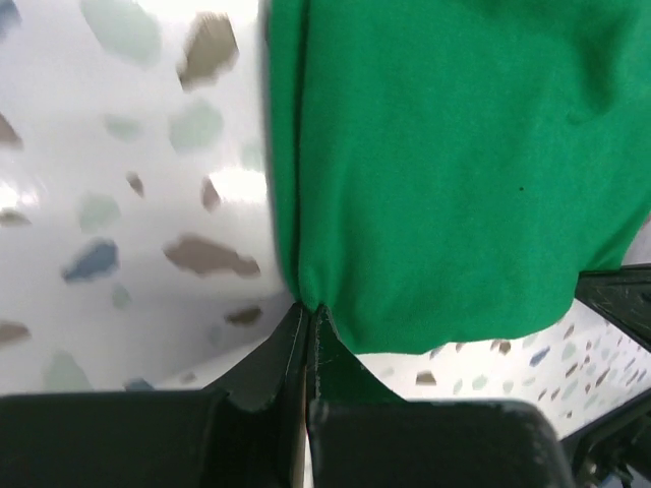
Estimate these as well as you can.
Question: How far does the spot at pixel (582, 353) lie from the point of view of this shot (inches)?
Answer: Approx. 11.8 in.

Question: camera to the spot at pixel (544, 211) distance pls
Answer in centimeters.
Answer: Approx. 17.6 cm.

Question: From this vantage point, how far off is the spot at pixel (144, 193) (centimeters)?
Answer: Approx. 10.9 cm.

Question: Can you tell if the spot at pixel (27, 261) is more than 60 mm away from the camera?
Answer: Yes.

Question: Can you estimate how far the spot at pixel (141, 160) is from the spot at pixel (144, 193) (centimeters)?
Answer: Approx. 0.9 cm.

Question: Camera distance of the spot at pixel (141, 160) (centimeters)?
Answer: Approx. 10.5 cm.

